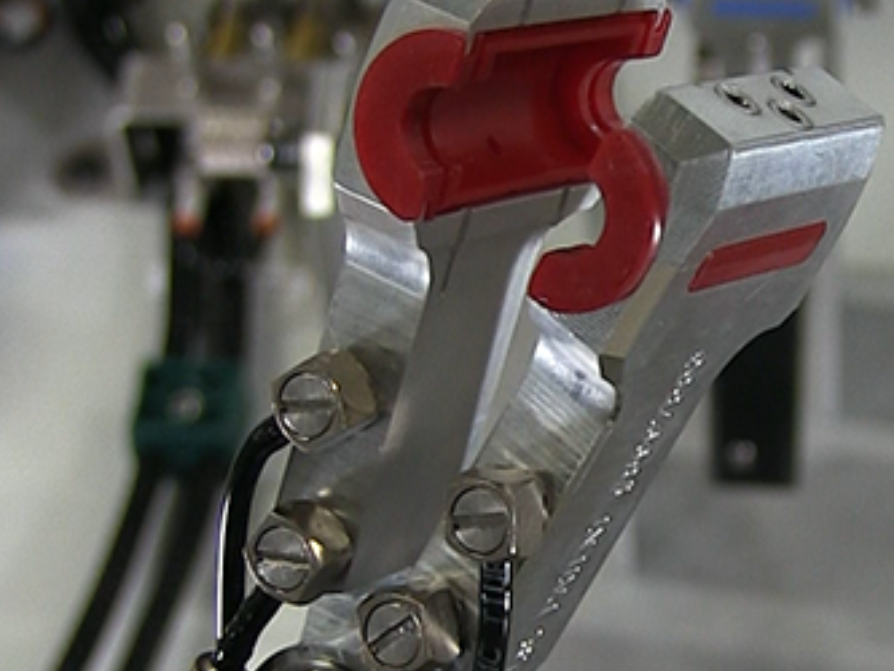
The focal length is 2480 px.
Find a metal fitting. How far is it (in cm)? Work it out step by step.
Location: (299, 551)
Opposite edges: (261, 586), (336, 516)
Size in pixels = sqrt((336 - 261)^2 + (586 - 516)^2) = 103 px
Real size: about 1.2 cm
Distance from the camera = focal length * real size / size in pixels = 2480 * 1.2 / 103 = 28.9 cm
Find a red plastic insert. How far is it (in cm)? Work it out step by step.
Location: (519, 138)
Opposite edges: (369, 68), (664, 205)
Size in pixels = sqrt((664 - 369)^2 + (205 - 68)^2) = 325 px
Real size: about 3.7 cm
Distance from the camera = focal length * real size / size in pixels = 2480 * 3.7 / 325 = 28.2 cm
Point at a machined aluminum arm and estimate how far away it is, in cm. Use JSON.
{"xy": [522, 328], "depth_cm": 30.0}
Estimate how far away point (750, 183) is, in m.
0.264
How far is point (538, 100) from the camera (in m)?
0.285
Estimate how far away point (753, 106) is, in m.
0.268
